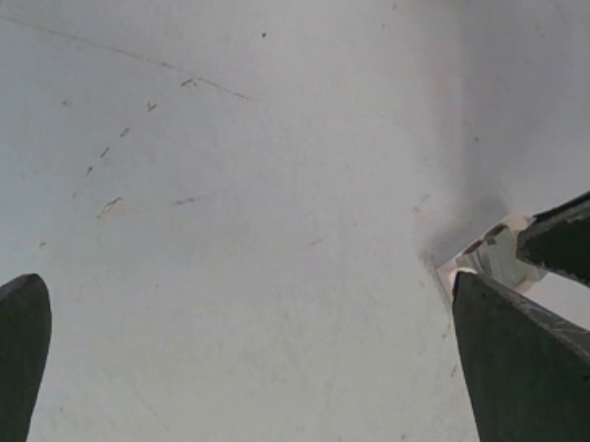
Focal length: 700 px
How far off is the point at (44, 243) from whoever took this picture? about 22.9 centimeters
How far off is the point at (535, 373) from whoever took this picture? about 10.9 centimeters
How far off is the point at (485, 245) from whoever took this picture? about 33.5 centimeters
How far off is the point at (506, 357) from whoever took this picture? about 12.1 centimeters
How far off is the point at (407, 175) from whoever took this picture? about 33.0 centimeters
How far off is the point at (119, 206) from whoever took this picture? about 24.6 centimeters
